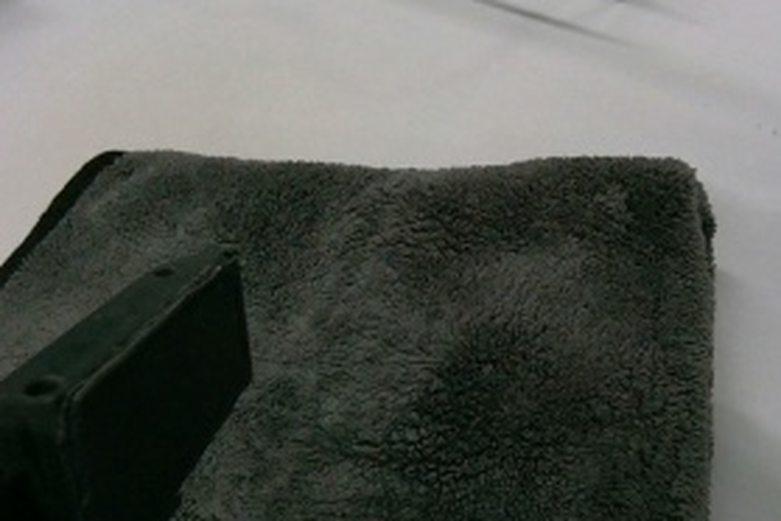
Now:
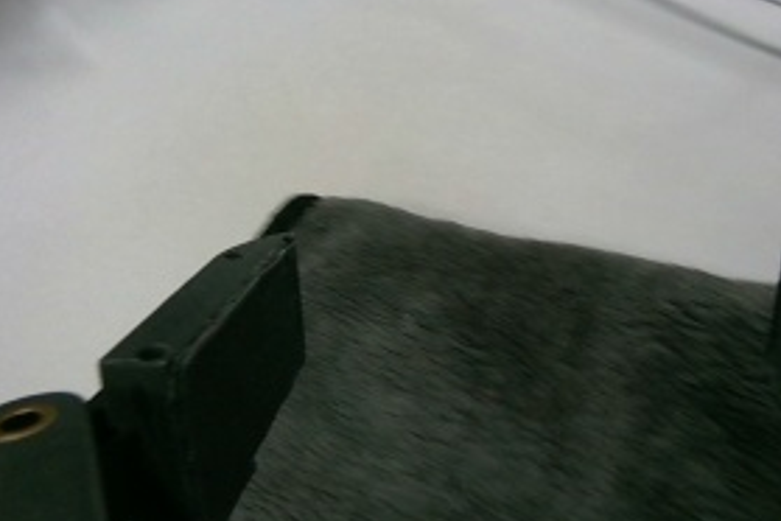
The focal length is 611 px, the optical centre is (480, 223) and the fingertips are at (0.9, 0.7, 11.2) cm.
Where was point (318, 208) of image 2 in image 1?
[125, 158]
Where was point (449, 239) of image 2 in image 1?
[220, 166]
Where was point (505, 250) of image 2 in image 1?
[262, 169]
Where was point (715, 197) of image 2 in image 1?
[463, 127]
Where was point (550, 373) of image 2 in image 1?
[282, 254]
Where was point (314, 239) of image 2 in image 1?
[116, 180]
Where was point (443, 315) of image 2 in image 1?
[206, 221]
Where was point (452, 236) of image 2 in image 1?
[223, 164]
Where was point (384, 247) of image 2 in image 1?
[167, 178]
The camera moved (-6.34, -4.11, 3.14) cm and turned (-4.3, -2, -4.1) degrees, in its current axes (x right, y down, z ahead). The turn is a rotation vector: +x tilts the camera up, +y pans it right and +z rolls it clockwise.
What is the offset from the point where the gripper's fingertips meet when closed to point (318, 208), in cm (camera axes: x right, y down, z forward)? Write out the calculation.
Same point in image 1: (125, 158)
Lens distortion: small
With the camera's turn undone = (125, 158) rotated by (4.3, 2, 4.1) degrees = (156, 88)
Shift in x = 156 - 318 = -162 px
Pixels from centre = 156 - 480 = -324 px
Depth = (focal length * move right - pixels from centre * move ahead) / shift = (611 * (-6.34) - (-324) * 3.14) / (-162) = (-3873.74 - (-1017.36)) / (-162) = -2856.38 / (-162) = 17.6 cm
Right of the camera = (x - centre x) * depth / focal length = (318 - 480) * 17.6 / 611 = -4.7 cm
Down from the camera = (y - centre y) * depth / focal length = (208 - 223) * 17.6 / 611 = -0.4 cm
Offset = (right, down, depth) - fingertips = (-4.7, -0.4, 17.6) - (0.9, 0.7, 11.2) = (-5.6, -1.1, 6.4) cm
Is that point where the fingertips would close? no
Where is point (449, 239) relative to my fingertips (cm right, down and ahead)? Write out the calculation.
Same point in image 1: (220, 166)
Lens distortion: small
With the camera's turn undone = (220, 166) rotated by (4.3, 2, 4.1) degrees = (248, 103)
Shift in x = 248 - 449 = -201 px
Pixels from centre = 248 - 480 = -232 px
Depth = (focal length * move right - pixels from centre * move ahead) / shift = (611 * (-6.34) - (-232) * 3.14) / (-201) = (-3873.74 - (-728.48)) / (-201) = -3145.26 / (-201) = 15.6 cm
Right of the camera = (x - centre x) * depth / focal length = (449 - 480) * 15.6 / 611 = -0.8 cm
Down from the camera = (y - centre y) * depth / focal length = (239 - 223) * 15.6 / 611 = 0.4 cm
Offset = (right, down, depth) - fingertips = (-0.8, 0.4, 15.6) - (0.9, 0.7, 11.2) = (-1.7, -0.3, 4.4) cm
Is that point where the fingertips would close? no
